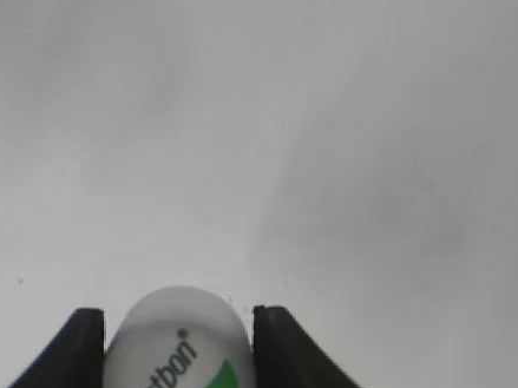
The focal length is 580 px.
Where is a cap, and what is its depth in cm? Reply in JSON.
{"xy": [178, 372], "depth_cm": 10.6}
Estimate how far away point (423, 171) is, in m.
0.17
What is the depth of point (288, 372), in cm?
9.1
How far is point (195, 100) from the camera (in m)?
0.16
